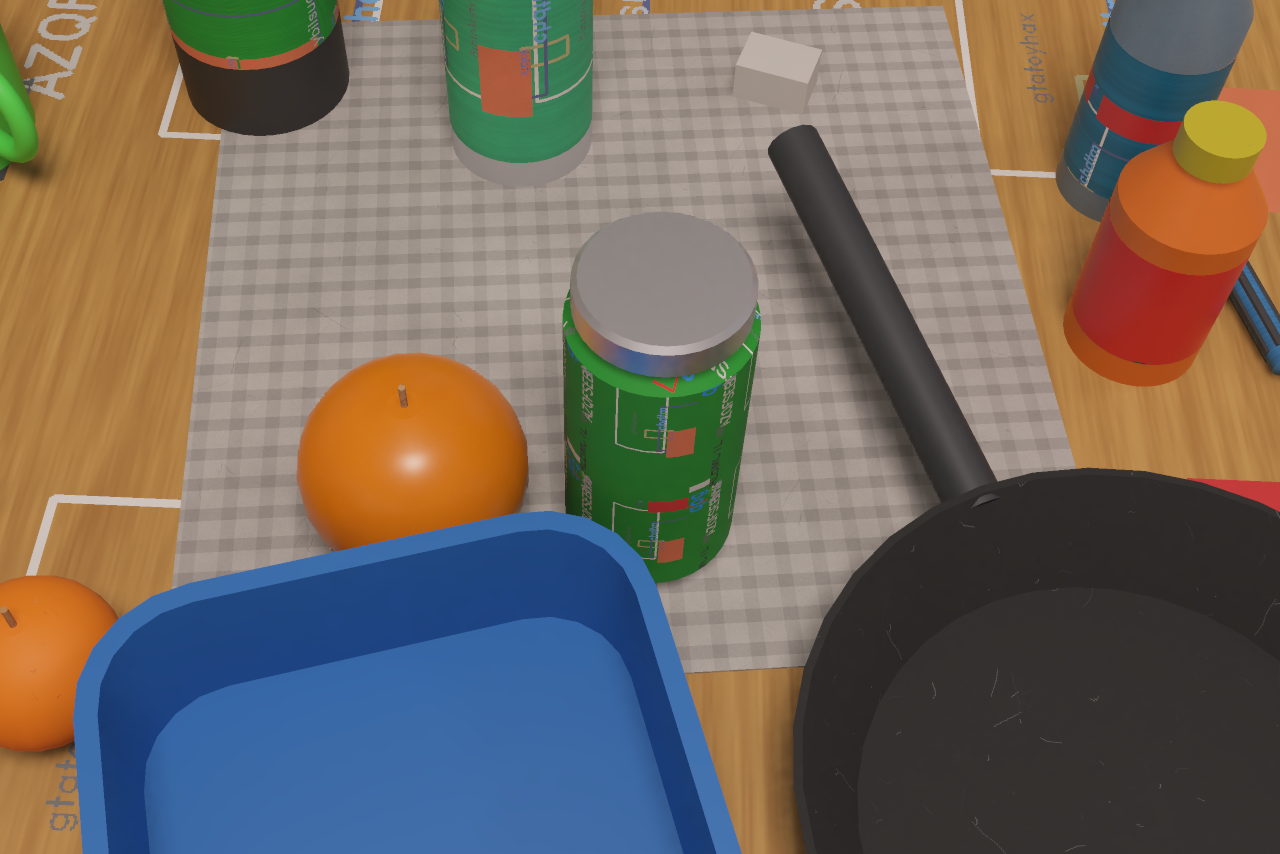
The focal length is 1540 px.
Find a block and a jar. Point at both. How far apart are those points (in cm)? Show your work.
Block: pixel (776, 73), depth ≈ 72.0 cm
Jar: pixel (659, 384), depth ≈ 48.0 cm
Gap in the image plane ≈ 16.2 cm
Depth gap = 72.0 - 48.0 = 24.0 cm
Straight-line distance = √(gap in the image plane² + depth gap²) = √(16.2² + 24.0²) = 29.0 cm
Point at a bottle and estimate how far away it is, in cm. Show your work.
Location: (1170, 249)
Opposite edges: (1104, 376), (1239, 106)
Size in the image = √((1239 - 1104)² + (376 - 106)²) = 302 px
True size ≈ 12.5 cm
Distance from the camera = focal length · true size / size in the image = 1540 · 12.5 / 302 = 63.7 cm
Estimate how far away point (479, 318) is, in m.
0.66
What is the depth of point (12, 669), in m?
0.50
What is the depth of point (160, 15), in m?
0.76
